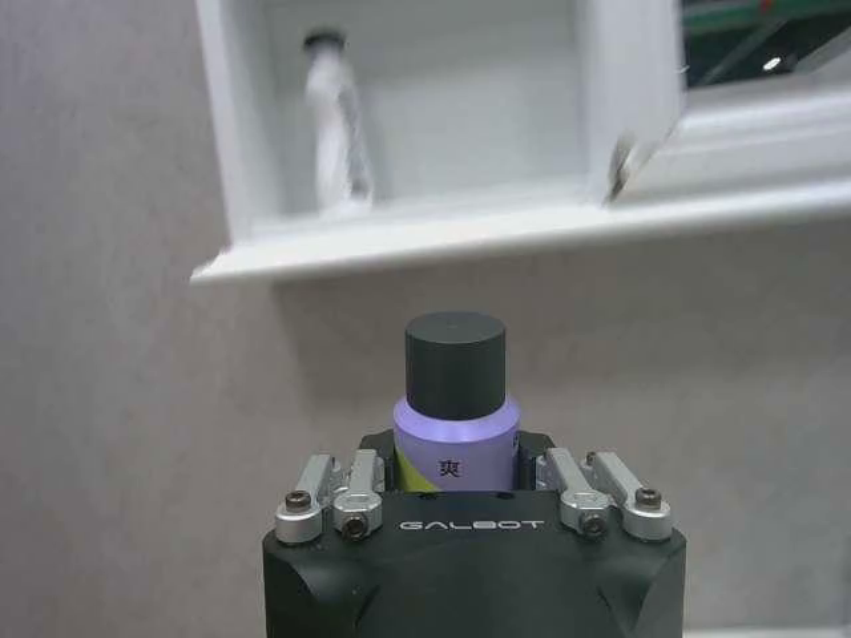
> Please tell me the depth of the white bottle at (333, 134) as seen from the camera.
Around 38.4 centimetres.
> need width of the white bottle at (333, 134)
Around 3.4 centimetres.
